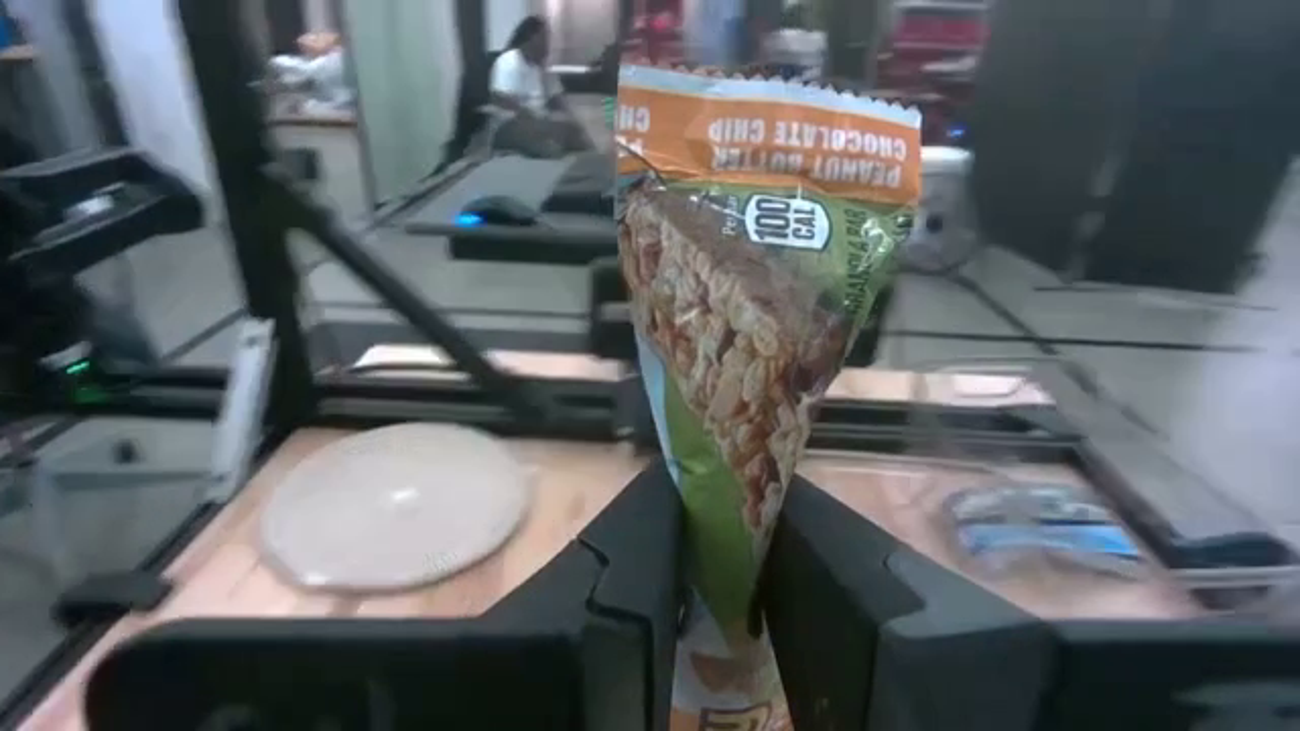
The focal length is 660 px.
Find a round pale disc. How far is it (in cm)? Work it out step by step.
Location: (399, 506)
Edge pixels: (267, 507), (527, 507)
Size in pixels = 527 − 267 = 260 px
Actual size ≈ 19.5 cm
Depth = focal length × actual size ÷ size in pixels = 660 × 19.5 ÷ 260 = 49.5 cm
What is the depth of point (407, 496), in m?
0.514
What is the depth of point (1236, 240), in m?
3.368
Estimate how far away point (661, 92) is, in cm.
8.5
